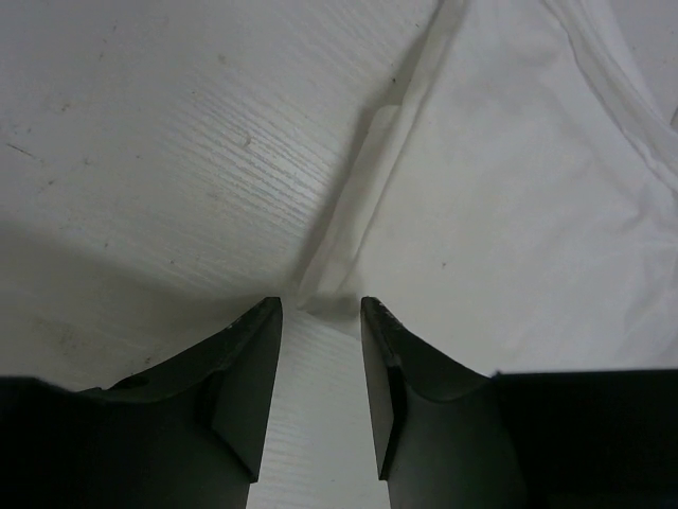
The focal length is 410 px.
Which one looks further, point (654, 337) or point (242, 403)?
point (654, 337)

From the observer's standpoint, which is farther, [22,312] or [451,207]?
[451,207]

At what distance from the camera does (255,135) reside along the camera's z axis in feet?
0.449

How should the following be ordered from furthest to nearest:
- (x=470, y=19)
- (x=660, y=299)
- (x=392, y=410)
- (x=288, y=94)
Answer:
(x=660, y=299) > (x=470, y=19) > (x=288, y=94) > (x=392, y=410)

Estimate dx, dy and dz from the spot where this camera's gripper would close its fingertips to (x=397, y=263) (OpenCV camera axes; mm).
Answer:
(34, -15, 30)

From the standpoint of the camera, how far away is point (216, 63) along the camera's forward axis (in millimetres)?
126

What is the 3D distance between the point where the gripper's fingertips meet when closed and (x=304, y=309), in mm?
12

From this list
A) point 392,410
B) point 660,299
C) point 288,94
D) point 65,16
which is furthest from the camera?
point 660,299

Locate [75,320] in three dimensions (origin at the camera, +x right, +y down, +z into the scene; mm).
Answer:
(-75, 18, 121)

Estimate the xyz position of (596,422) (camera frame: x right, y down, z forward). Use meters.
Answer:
(0.020, 0.012, 0.031)

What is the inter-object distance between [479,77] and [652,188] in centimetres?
18.9

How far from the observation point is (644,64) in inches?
9.72

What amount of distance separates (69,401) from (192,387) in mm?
32

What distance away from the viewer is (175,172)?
0.415 feet

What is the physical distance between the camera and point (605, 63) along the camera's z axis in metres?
0.227

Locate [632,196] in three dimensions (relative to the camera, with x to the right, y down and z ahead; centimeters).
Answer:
(20.1, -4.2, 27.2)

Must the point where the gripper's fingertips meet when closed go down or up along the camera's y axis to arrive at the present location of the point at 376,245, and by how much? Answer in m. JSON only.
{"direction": "up", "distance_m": 0.023}

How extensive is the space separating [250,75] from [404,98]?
64mm

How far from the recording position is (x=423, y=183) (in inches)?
6.98

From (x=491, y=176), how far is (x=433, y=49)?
66mm

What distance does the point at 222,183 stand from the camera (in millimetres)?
135

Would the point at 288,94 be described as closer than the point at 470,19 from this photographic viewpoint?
Yes

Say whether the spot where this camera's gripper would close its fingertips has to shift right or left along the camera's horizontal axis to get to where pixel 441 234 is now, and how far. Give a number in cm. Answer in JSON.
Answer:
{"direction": "right", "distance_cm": 5.5}

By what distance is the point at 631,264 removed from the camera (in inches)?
11.44

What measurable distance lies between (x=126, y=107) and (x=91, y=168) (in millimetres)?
20

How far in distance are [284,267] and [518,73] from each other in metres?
0.146

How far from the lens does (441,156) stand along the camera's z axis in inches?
7.07
